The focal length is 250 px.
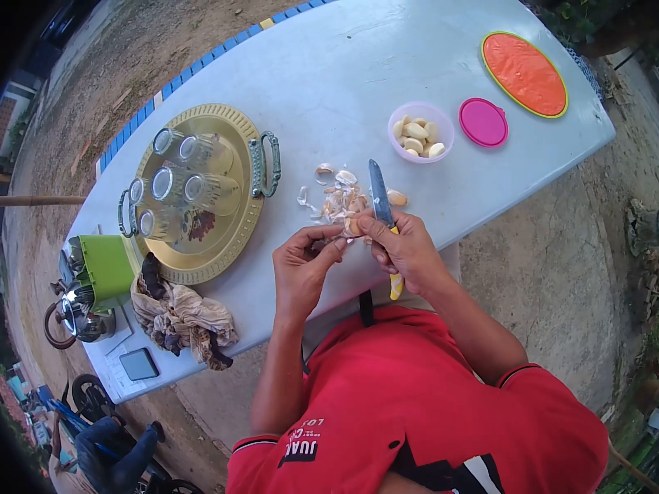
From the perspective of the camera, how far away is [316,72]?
1.268 ft

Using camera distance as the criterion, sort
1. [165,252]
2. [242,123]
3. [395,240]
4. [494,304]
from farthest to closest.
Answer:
1. [494,304]
2. [165,252]
3. [242,123]
4. [395,240]

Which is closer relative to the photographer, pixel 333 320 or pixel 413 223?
pixel 413 223

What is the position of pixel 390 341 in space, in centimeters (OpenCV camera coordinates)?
(9.4, 15.0, 37.2)

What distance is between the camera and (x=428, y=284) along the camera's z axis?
0.290 meters

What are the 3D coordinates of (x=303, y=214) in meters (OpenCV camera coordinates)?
(-0.041, -0.051, 0.395)

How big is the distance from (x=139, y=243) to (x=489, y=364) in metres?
0.660

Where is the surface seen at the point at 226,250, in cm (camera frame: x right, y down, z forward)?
(-16.8, 0.5, 38.8)

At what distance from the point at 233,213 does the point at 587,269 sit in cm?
162.8

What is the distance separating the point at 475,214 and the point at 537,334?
108.8cm

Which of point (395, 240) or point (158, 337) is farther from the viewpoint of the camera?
point (158, 337)

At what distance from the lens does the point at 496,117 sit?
0.335 m

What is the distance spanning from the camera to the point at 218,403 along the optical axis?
1211 millimetres

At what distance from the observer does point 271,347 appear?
0.321m

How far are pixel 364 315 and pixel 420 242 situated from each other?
205 mm

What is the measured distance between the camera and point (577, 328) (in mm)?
841

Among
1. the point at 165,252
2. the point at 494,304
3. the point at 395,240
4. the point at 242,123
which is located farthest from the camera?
the point at 494,304

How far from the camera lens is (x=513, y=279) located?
3.070 feet

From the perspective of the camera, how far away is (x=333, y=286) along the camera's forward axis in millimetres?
390

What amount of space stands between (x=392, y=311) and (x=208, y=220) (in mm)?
380

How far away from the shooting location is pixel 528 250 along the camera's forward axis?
93.0 centimetres

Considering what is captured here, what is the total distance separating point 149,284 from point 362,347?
0.410m

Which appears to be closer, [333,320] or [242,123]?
[242,123]
